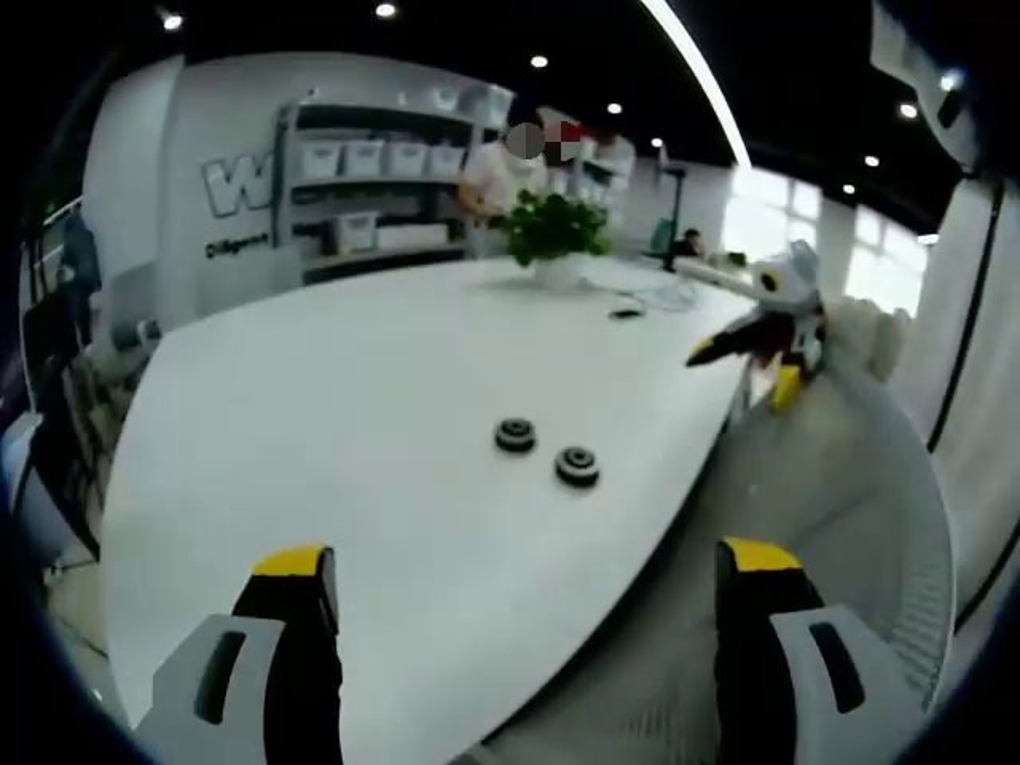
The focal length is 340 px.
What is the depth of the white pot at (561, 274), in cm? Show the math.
Real span ≈ 15.5 cm
Opposite edges: (534, 272), (584, 272)
Apparent span = 584 − 534 = 50 px
Depth = focal length × real span / apparent span = 340 × 15.5 / 50 = 105.4 cm
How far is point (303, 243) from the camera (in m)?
1.981
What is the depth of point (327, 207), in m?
2.048
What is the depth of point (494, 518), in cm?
26.6
